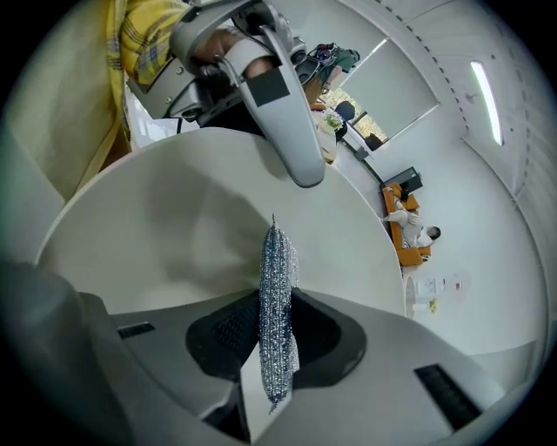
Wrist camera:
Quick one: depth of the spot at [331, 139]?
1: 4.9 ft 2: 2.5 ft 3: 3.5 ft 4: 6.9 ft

3

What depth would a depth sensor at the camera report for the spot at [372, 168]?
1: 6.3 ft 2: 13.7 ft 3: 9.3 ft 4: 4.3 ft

3

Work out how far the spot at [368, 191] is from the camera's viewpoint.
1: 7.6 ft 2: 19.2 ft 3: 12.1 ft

1

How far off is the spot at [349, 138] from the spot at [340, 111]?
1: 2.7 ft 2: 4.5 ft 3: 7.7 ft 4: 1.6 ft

1

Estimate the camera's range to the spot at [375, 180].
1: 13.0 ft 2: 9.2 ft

2

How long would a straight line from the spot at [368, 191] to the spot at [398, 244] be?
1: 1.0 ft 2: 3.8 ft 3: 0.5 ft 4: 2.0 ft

2

